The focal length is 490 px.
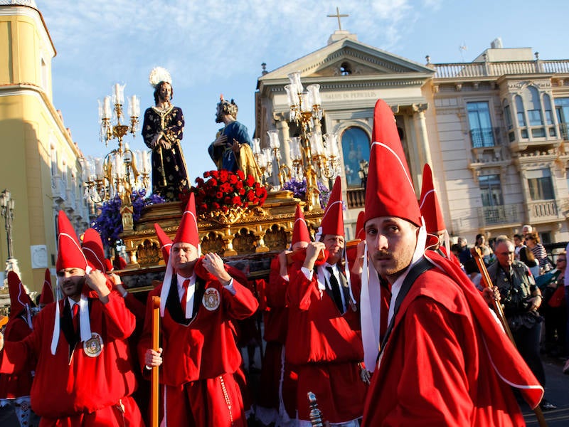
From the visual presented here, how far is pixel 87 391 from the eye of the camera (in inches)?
139

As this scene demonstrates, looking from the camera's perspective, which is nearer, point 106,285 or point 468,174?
point 106,285

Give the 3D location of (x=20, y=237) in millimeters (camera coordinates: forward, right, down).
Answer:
(21435, -11477, 1037)

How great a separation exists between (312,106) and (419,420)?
5691mm

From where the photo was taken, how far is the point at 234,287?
12.7ft

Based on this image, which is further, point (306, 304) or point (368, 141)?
point (368, 141)

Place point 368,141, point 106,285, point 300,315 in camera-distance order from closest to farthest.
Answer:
point 106,285 → point 300,315 → point 368,141

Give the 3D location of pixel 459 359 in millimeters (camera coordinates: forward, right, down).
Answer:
(1754, 637, 533)

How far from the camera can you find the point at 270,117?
23.9 meters

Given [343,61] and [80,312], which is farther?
[343,61]

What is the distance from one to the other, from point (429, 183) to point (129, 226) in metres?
3.75

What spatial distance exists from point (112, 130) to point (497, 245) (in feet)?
16.3

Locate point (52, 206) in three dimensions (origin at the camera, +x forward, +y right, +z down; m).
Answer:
(24.56, -11.57, -0.34)

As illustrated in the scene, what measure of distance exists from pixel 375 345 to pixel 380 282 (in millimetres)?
391

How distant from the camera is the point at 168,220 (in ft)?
20.3

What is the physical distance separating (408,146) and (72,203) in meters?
20.4

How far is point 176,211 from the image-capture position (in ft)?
20.7

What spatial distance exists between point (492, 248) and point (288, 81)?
11072mm

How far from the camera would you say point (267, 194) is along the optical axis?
21.5ft

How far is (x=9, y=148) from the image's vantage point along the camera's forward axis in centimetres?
2188

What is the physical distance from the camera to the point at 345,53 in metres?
23.7

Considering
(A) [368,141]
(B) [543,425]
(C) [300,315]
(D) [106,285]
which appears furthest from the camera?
(A) [368,141]

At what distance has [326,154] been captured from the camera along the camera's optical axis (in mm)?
7798
